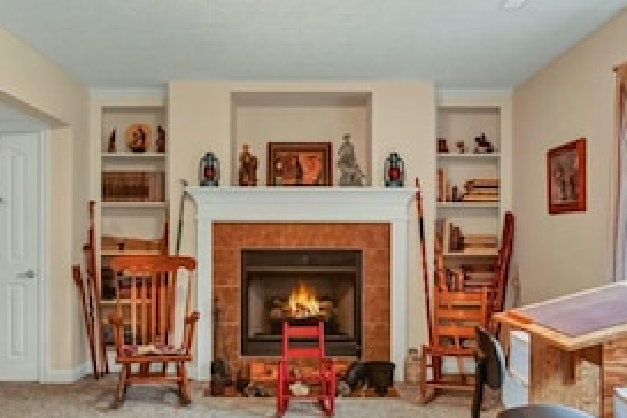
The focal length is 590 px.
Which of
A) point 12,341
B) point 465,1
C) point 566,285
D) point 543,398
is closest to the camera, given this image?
point 543,398

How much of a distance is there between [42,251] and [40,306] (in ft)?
1.51

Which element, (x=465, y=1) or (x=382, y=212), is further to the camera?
(x=382, y=212)

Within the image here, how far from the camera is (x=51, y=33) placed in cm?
375

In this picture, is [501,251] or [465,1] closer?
[465,1]

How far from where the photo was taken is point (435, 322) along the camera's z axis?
440 centimetres

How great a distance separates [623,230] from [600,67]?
1.12 meters

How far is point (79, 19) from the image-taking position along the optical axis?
351 cm

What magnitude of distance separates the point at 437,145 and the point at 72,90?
10.1ft

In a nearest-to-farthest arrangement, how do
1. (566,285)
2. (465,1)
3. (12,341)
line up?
(465,1) < (566,285) < (12,341)

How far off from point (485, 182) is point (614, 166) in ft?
5.76

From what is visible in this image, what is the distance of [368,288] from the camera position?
4.92 m

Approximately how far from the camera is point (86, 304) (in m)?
4.88

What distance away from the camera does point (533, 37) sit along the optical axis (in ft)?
12.8

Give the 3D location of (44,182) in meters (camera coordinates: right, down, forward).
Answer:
(-2.22, -0.20, 4.84)

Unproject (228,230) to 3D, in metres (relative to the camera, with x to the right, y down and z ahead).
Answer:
(-0.72, 0.20, 4.92)

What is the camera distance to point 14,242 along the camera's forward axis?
15.9 feet

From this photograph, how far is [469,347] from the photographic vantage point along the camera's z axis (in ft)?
14.4

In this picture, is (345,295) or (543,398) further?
(345,295)

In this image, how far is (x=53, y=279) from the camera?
190 inches

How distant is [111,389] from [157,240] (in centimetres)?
133

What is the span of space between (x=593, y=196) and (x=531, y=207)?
93cm

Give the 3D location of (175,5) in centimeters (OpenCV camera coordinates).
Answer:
(-77, -111, 332)
